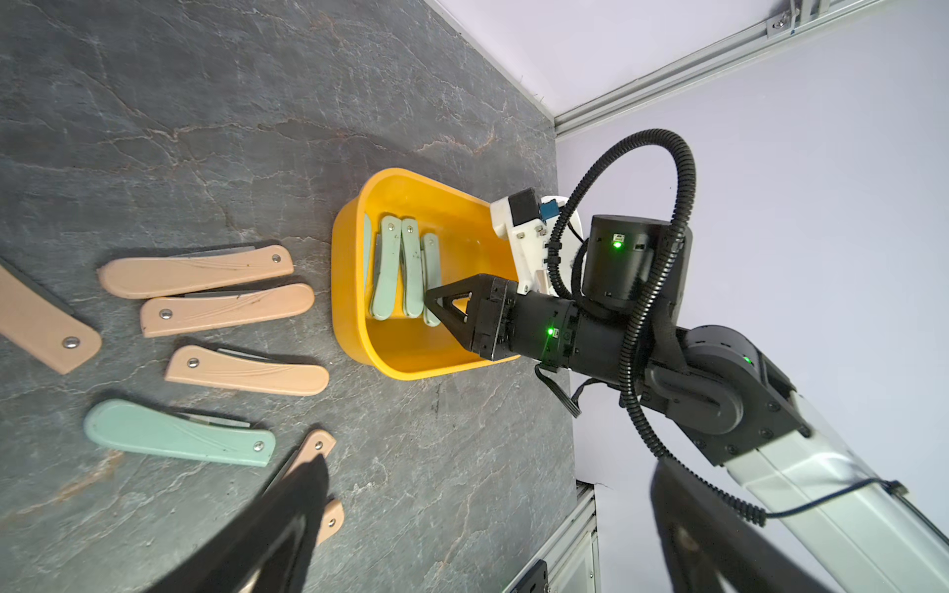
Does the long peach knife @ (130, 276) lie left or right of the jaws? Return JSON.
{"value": "left"}
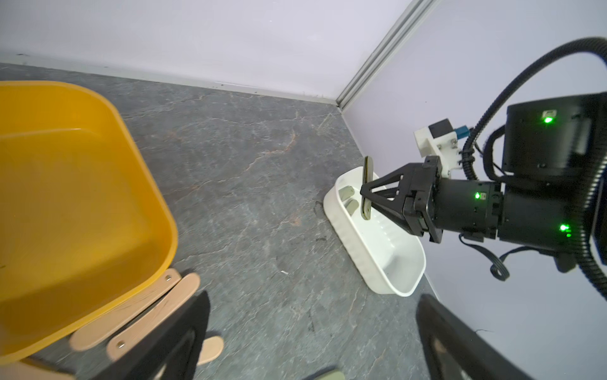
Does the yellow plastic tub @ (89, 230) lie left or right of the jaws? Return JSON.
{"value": "left"}
